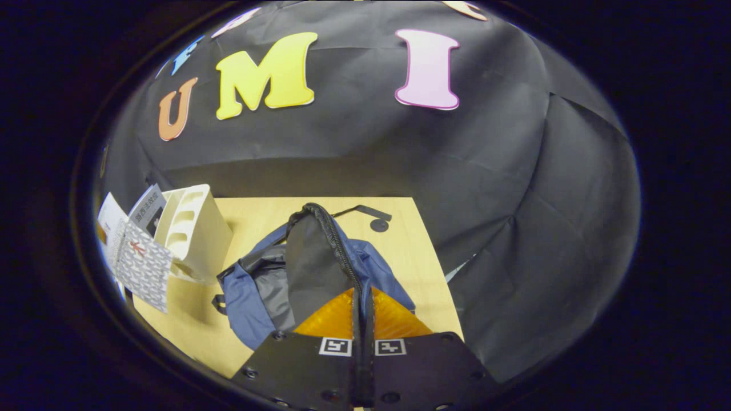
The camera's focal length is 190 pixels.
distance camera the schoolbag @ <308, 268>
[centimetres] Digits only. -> 18.3
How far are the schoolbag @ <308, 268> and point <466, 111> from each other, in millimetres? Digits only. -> 554
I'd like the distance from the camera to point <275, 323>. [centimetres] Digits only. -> 31.2
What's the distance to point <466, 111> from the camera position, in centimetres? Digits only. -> 36.5
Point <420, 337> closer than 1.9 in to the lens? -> nope
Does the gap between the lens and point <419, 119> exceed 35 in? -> nope
